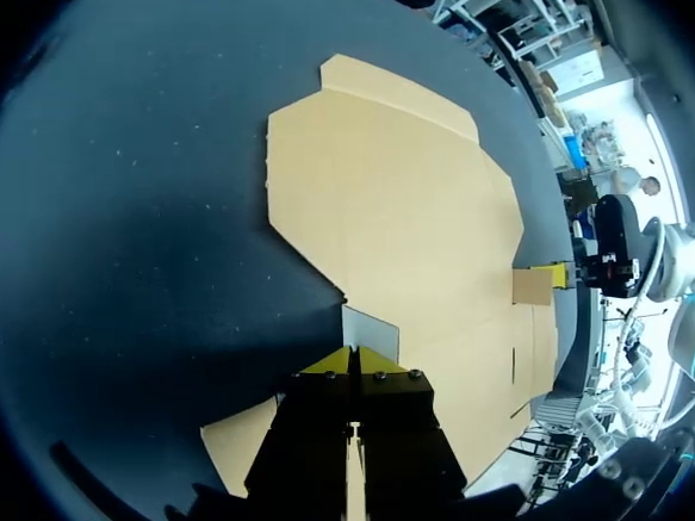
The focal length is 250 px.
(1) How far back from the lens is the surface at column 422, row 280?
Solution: 16.0 cm.
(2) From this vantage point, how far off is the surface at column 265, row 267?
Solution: 11.3 cm.
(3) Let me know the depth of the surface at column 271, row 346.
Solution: 10.9 cm.
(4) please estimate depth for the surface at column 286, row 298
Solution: 11.6 cm.
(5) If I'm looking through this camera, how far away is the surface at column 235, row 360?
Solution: 10.0 cm.
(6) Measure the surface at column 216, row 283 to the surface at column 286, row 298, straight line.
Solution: 3.4 cm.
